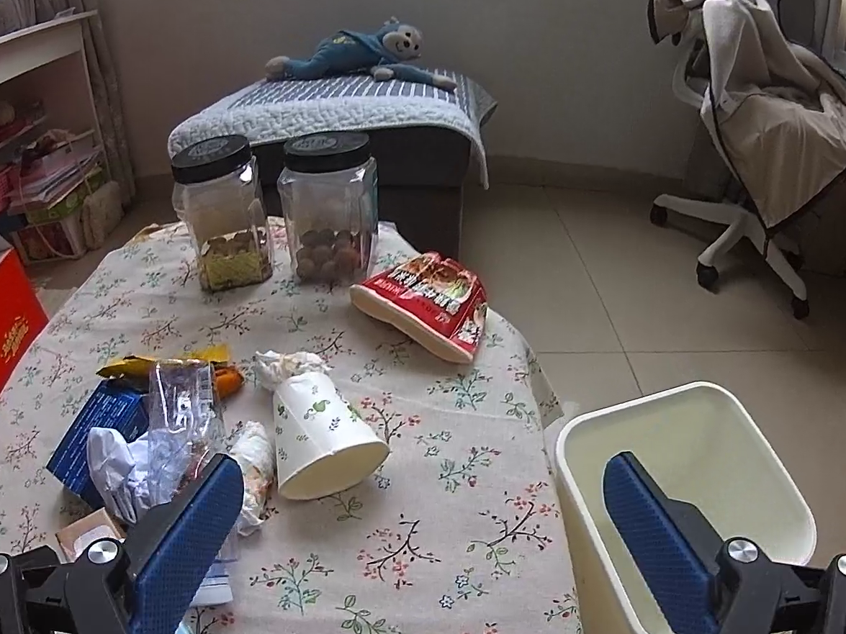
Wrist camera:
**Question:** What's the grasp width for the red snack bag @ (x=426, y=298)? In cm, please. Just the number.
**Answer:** 11.9

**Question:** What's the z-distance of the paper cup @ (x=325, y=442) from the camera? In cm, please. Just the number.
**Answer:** 28.7

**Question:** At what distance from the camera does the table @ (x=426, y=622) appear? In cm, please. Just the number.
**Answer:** 24.3

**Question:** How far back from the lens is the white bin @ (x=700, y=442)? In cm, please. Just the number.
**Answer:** 41.0

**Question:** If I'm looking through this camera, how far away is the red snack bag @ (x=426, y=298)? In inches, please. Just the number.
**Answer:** 16.3

